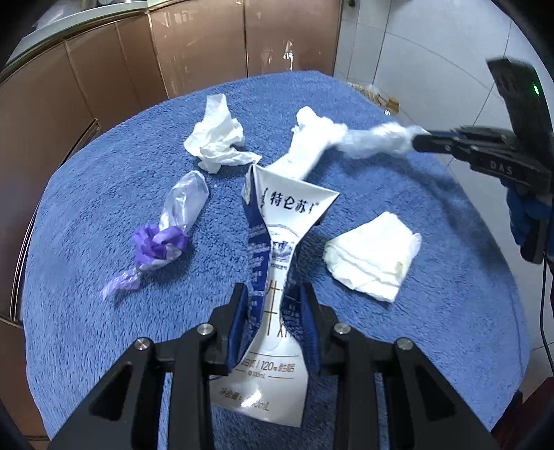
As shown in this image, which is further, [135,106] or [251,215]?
[135,106]

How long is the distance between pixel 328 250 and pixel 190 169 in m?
0.154

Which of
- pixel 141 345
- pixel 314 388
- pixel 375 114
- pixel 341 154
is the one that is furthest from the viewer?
pixel 375 114

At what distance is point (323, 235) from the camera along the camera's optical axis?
163 mm

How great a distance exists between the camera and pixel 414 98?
1.757 feet

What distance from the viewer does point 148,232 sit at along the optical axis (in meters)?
0.134

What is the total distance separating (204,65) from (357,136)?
1036 mm

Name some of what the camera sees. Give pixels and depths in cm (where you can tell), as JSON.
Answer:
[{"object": "long white tissue", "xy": [308, 145], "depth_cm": 18.0}, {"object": "crushed blue-and-white milk carton", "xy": [280, 249], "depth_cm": 11.6}, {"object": "purple wrapper", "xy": [163, 232], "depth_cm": 13.3}, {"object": "blue towel", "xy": [87, 208]}, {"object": "folded napkin", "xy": [374, 256], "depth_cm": 13.3}, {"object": "crumpled tissue", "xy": [218, 138], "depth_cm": 17.3}]

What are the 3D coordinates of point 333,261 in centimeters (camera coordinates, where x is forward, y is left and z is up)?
(14.0, -4.1, -1.9)

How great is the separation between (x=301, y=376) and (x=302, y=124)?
207 millimetres

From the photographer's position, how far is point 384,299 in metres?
0.126

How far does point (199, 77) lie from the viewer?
2.712 ft

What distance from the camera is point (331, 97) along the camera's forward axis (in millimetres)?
280

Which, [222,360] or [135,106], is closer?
[222,360]

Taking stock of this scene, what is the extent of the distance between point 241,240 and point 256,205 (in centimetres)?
4.8

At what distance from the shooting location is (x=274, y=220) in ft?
0.401

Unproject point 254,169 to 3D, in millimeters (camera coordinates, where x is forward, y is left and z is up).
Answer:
(119, 11, 37)

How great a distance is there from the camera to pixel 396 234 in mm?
144
